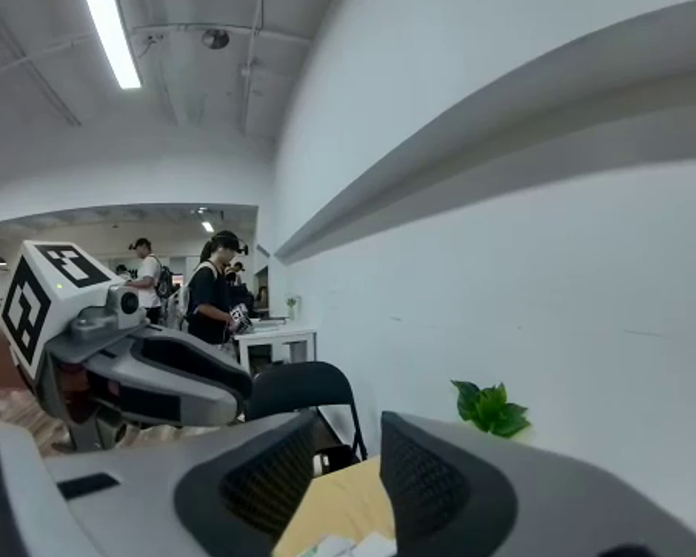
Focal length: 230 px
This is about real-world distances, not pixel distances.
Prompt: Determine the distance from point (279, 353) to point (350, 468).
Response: Roughly 2375 millimeters

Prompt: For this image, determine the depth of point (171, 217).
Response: Roughly 4033 millimeters

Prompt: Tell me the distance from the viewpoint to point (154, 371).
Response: Roughly 112 millimeters

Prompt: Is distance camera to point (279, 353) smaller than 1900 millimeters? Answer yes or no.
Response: No

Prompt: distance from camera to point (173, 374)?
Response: Roughly 118 millimeters

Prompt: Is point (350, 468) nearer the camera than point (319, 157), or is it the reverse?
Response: Point (350, 468)

